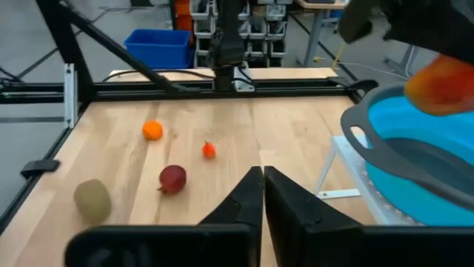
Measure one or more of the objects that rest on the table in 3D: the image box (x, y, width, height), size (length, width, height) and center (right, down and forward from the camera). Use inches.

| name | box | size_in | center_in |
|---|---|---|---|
| small red tomato | [158, 165, 29, 29] | [1.7, 1.4, 1.7] | [-4.4, 3.4, 16.6] |
| orange fruit | [202, 142, 14, 17] | [0.9, 0.7, 1.0] | [-2.3, 1.5, 19.5] |

